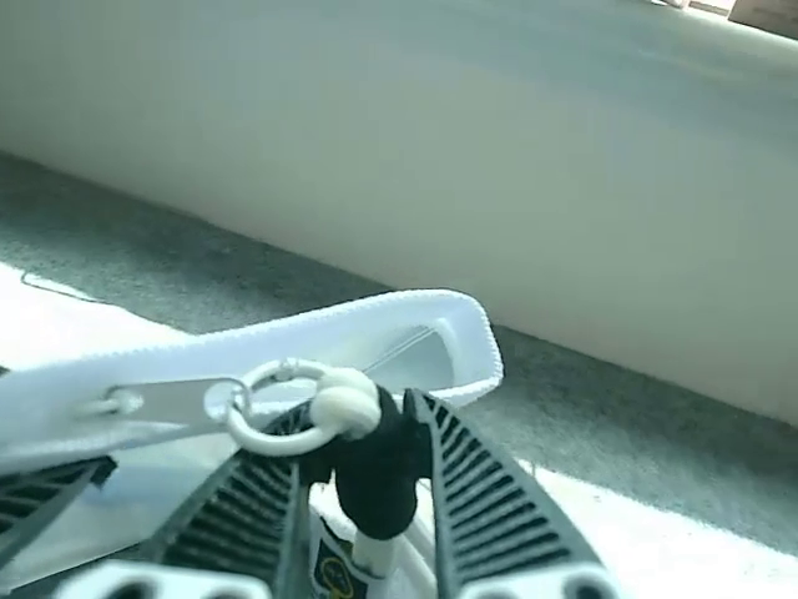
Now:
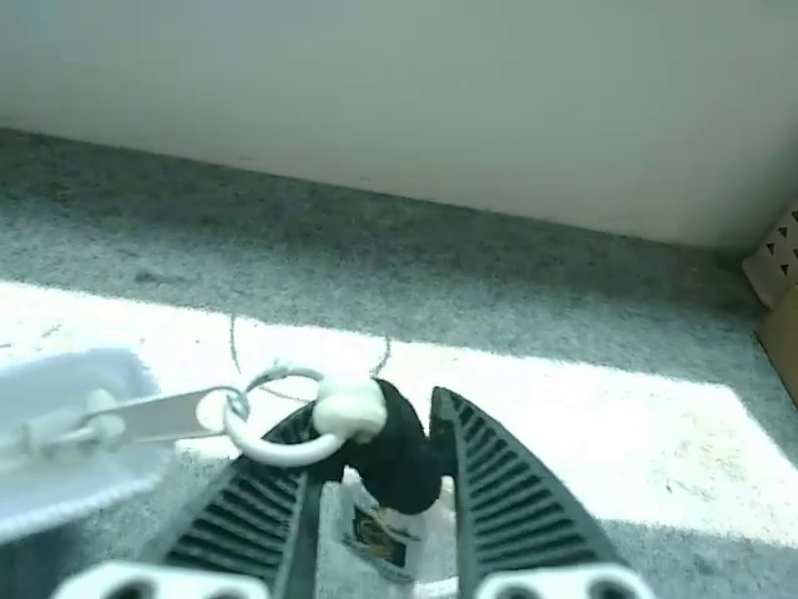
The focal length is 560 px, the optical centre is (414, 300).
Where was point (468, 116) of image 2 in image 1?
[624, 282]
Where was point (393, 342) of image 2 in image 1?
[538, 468]
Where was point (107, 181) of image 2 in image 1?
[314, 290]
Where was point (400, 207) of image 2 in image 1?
[549, 351]
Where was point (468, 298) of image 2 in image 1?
[610, 444]
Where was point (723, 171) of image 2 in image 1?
out of view
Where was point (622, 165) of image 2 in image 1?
[771, 348]
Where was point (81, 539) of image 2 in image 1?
hidden
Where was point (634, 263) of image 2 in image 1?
[779, 445]
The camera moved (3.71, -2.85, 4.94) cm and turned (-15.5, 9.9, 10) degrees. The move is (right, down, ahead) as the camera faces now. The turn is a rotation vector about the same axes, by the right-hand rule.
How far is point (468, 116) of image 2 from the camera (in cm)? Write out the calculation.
Same point in image 1: (624, 282)
Lens distortion: small
Corrected for the turn = (624, 282) rotated by (15.5, -9.9, -10) degrees = (508, 101)
Disparity in x = 508 - 468 = 40 px
Pixels from centre = 508 - 414 = 94 px
Depth = (focal length × move right - pixels from centre × move ahead) / disparity = (560 × 3.71 - 94 × 4.94) / 40 = (2077.6 - 464.36) / 40 = 1613.24 / 40 = 40.3 cm
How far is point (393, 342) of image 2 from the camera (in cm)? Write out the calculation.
Same point in image 1: (538, 468)
Lens distortion: small
Corrected for the turn = (538, 468) rotated by (15.5, -9.9, -10) degrees = (449, 296)
Disparity in x = 449 - 393 = 56 px
Pixels from centre = 449 - 414 = 35 px
Depth = (focal length × move right - pixels from centre × move ahead) / disparity = (560 × 3.71 - 35 × 4.94) / 56 = (2077.6 - 172.9) / 56 = 1904.7 / 56 = 34.0 cm
